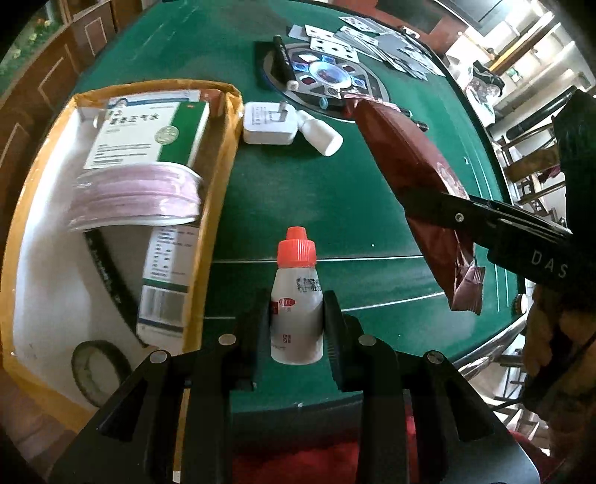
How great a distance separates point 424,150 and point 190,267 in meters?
0.158

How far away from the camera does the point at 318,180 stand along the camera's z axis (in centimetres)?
21.5

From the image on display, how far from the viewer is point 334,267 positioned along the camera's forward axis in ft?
0.656

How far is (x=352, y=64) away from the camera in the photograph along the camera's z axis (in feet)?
0.928

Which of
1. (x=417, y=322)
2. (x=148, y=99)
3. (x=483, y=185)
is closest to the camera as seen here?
(x=148, y=99)

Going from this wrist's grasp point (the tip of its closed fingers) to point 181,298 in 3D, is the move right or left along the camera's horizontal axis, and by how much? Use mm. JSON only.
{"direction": "left", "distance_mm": 67}

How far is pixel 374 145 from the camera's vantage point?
4.93 inches

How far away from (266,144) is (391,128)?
13.1cm

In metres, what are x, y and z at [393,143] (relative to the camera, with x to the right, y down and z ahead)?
(0.058, -0.059, 0.117)

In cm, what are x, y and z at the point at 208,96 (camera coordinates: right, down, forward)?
(-8.0, -13.4, 16.7)

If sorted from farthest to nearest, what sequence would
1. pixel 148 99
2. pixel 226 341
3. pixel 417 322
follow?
1. pixel 417 322
2. pixel 148 99
3. pixel 226 341

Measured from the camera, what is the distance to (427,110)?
30.4 centimetres

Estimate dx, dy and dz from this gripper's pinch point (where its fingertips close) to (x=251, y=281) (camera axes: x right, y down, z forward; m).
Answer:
(-0.035, -0.004, 0.050)

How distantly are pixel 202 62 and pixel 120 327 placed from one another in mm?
323

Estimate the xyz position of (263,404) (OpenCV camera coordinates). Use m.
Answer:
(-0.027, 0.136, 0.158)

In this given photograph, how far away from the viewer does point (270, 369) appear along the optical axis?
170mm

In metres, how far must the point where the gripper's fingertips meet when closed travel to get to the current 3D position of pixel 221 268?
0.077

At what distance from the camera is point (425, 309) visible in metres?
0.215

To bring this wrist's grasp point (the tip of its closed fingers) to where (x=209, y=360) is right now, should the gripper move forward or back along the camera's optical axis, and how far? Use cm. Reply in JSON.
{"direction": "back", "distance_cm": 6.5}

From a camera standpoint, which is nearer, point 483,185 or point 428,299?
point 428,299

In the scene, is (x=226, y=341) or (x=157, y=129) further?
(x=157, y=129)

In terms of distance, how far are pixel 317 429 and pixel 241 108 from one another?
29.9 centimetres

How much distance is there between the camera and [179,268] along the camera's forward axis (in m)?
0.126

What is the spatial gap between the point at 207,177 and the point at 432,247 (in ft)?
0.492

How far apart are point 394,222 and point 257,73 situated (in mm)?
249

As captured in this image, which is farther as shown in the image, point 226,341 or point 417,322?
point 417,322

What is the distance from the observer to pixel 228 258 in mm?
180
